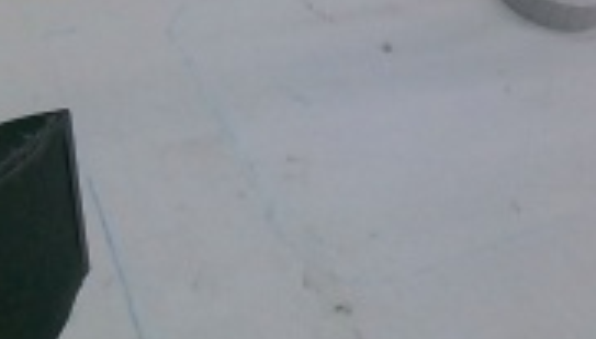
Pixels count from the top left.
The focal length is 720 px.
Which is the more distant of point (x=1, y=41) and point (x=340, y=307)?
(1) point (x=340, y=307) (2) point (x=1, y=41)
Answer: 2
Which is the more distant of point (x=278, y=307) and point (x=103, y=136)?
(1) point (x=103, y=136) (2) point (x=278, y=307)
Answer: 1
Which is the more distant of point (x=446, y=241) and point (x=110, y=54)?
(1) point (x=110, y=54) (2) point (x=446, y=241)
Answer: 1
Distance of point (x=235, y=241) from the lens?
(1) 9.6 inches (2) 18.0 inches (3) 2.8 inches (4) 5.2 inches
Answer: 1
